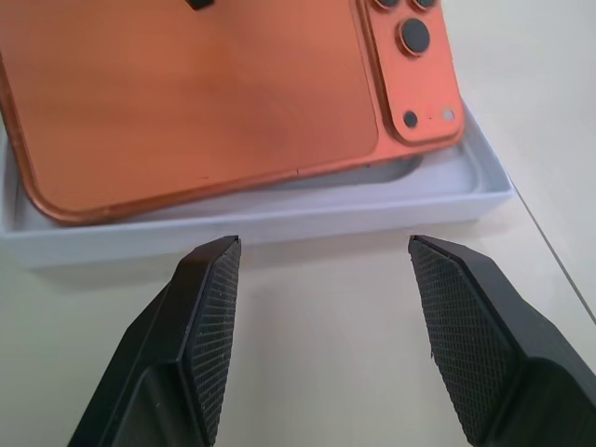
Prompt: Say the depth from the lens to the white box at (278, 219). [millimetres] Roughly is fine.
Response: 128 millimetres.

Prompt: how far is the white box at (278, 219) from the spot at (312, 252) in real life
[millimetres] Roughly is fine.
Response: 22 millimetres.

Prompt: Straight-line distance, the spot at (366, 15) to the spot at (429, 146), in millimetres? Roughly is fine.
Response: 64 millimetres.

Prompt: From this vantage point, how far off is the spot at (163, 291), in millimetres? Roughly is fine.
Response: 69 millimetres.

